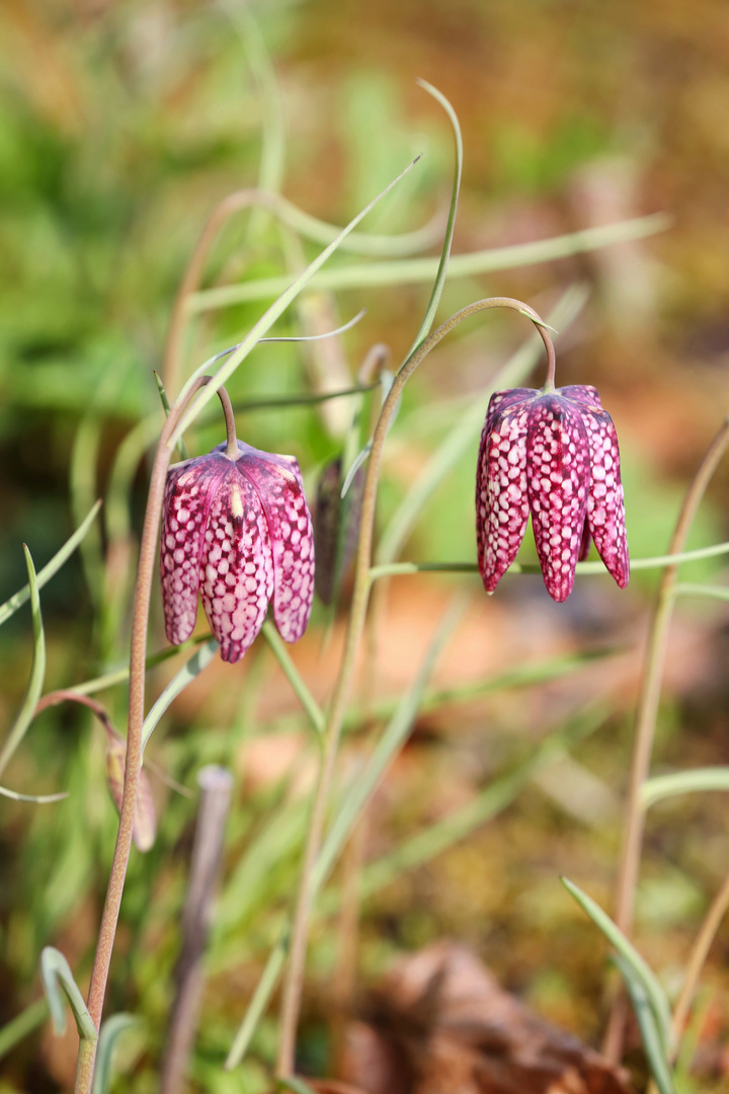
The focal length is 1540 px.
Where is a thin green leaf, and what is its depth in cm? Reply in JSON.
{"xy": [430, 265], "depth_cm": 31.4}
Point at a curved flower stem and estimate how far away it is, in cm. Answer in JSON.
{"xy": [347, 669], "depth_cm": 26.1}
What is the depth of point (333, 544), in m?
0.28
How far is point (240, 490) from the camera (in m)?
0.24
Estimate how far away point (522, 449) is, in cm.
24.2
